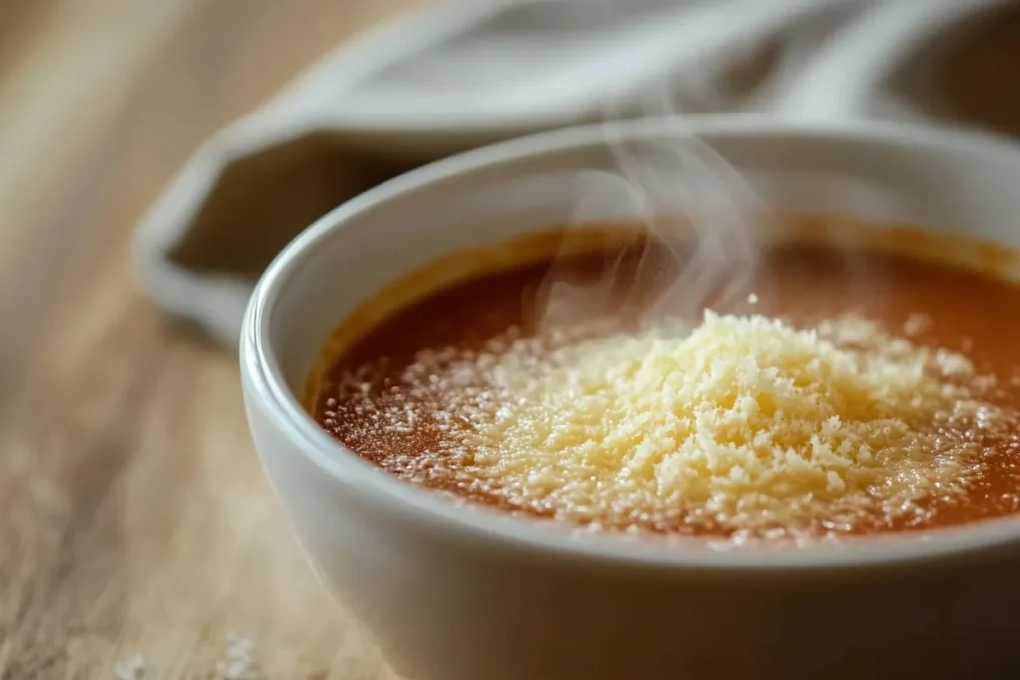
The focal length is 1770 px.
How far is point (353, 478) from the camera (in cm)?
21.8
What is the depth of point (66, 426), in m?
0.32
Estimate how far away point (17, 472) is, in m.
0.31
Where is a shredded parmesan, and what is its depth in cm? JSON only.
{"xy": [704, 423], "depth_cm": 24.4}
